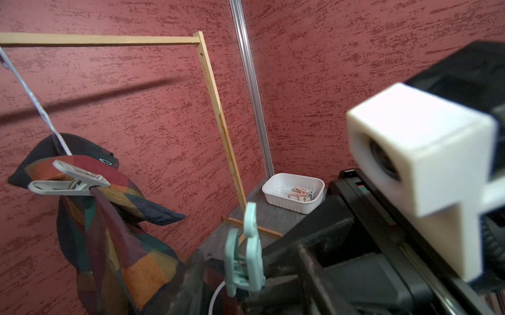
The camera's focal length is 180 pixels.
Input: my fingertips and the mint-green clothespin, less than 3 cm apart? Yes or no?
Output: yes
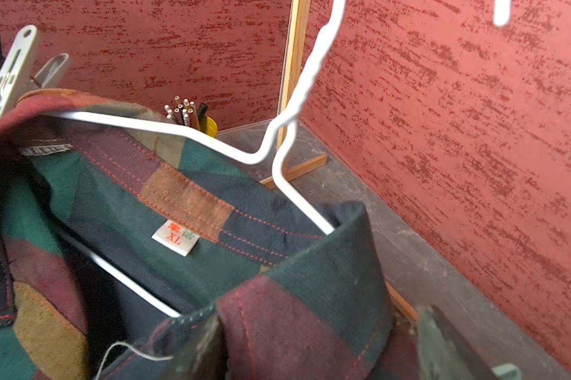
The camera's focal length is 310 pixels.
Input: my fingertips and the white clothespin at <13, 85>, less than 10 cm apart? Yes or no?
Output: no
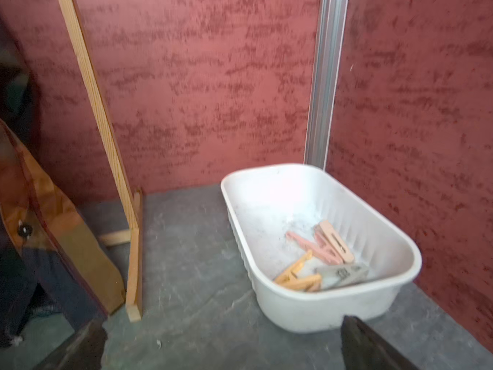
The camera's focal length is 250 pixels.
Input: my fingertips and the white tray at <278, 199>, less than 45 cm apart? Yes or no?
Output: yes
